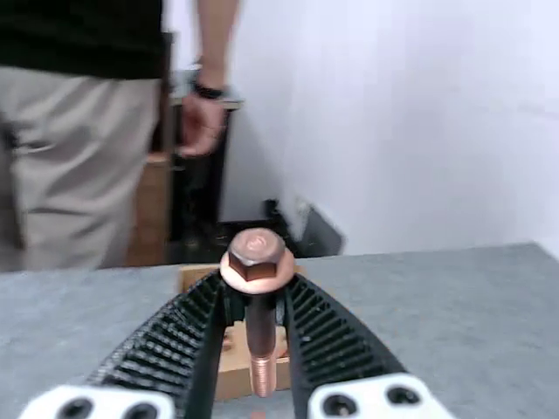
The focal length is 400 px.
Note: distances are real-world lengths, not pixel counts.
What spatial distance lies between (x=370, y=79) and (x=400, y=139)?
198mm

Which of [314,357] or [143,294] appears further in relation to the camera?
[143,294]

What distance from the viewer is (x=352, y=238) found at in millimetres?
1166

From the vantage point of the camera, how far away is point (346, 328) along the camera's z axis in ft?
0.320

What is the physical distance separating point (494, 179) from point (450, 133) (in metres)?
0.136

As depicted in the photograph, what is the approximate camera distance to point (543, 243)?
63.5 centimetres

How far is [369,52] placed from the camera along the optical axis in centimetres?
102.8

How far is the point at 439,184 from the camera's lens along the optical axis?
83.1 cm

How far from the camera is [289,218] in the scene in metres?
1.610

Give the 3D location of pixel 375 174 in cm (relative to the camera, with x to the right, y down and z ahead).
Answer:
(27.9, -7.9, 104.1)

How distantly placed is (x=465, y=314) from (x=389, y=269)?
0.370ft

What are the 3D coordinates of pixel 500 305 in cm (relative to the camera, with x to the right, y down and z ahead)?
(30.1, 13.0, 51.6)

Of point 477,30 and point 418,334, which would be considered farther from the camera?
point 477,30

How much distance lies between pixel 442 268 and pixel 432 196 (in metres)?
0.305

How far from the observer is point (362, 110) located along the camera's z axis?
3.526ft

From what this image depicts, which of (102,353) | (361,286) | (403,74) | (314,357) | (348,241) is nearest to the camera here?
(314,357)

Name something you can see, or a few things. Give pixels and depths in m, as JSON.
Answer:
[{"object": "copper bolt", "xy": [258, 305], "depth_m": 0.121}, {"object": "table", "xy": [87, 327], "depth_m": 0.429}]

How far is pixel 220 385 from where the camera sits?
1.135 ft
